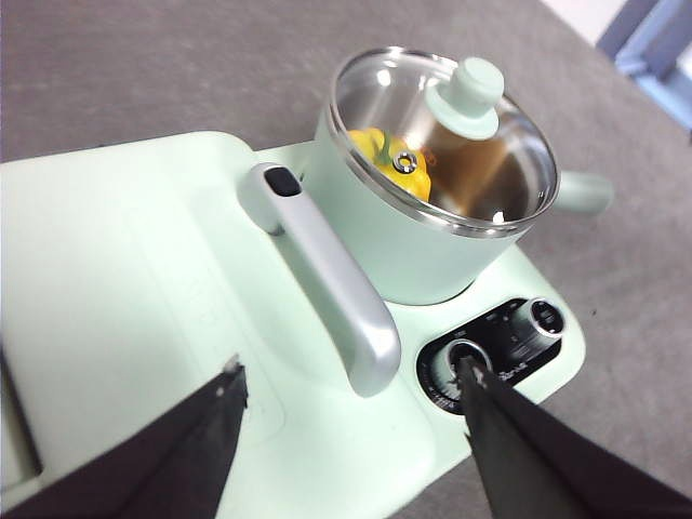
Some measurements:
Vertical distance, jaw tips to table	21.1 centimetres
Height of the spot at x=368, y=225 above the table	11.5 centimetres
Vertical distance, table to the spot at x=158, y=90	0.0 centimetres
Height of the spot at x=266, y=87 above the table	0.0 centimetres
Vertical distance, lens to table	32.2 centimetres
